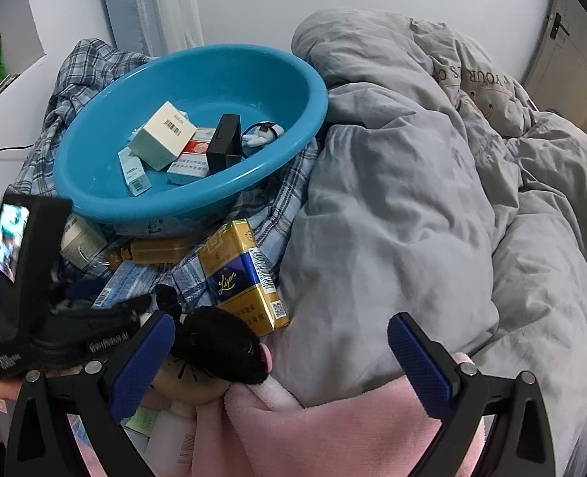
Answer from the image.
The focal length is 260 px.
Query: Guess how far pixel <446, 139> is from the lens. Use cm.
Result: 23.9
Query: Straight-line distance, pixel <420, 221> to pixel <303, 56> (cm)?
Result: 35.1
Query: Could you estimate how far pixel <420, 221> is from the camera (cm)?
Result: 16.3
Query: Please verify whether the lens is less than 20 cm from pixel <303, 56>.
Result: nope
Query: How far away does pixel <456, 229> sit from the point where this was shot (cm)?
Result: 16.4
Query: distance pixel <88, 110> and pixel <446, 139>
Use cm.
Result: 47.8
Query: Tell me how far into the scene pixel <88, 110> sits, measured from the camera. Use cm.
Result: 24.3
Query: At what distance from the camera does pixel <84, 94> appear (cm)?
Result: 31.5
